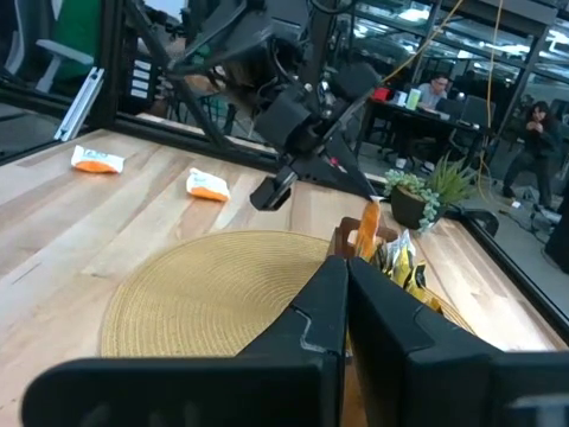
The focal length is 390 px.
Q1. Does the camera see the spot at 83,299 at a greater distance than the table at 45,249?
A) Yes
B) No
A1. B) No

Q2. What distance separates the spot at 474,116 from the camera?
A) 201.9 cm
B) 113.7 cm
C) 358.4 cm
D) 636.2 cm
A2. C) 358.4 cm

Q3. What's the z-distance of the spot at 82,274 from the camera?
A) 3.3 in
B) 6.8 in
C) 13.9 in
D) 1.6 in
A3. C) 13.9 in

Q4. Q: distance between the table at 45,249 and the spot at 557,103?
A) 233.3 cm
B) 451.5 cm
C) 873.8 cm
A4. B) 451.5 cm

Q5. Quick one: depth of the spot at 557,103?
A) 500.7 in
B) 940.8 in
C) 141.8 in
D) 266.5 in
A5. C) 141.8 in

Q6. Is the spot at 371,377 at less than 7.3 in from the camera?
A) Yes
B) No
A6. A) Yes

